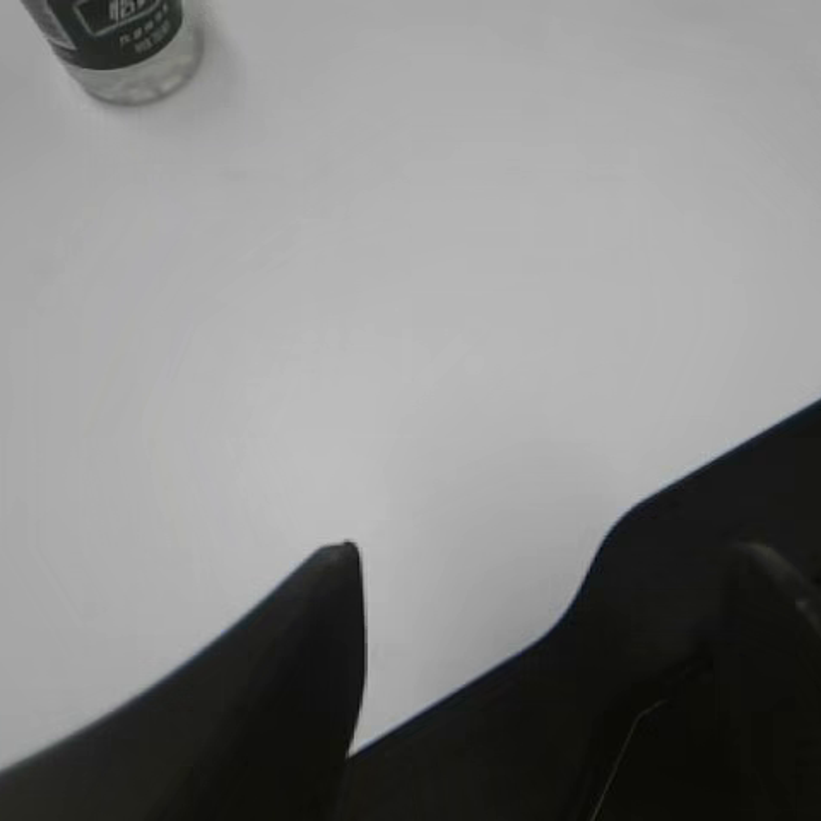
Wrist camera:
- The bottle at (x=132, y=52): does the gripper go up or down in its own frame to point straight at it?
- It's up.
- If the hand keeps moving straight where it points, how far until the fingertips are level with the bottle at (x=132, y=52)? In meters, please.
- It's 0.283m.
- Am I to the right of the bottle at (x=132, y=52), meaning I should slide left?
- yep
